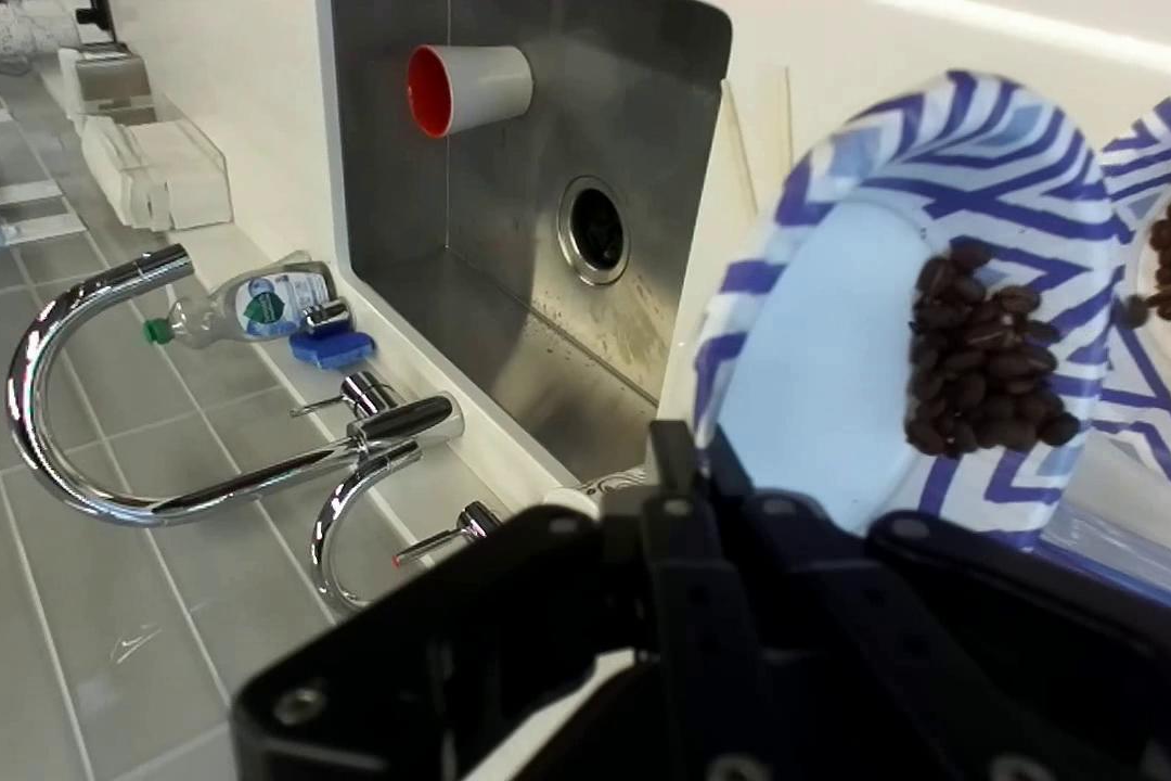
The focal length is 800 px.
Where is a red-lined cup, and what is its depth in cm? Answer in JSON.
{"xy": [470, 85], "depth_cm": 81.8}
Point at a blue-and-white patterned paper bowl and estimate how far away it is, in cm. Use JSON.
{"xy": [961, 161], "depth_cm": 16.6}
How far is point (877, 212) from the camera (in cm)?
18.4
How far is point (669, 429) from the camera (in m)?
0.16
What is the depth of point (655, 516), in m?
0.12
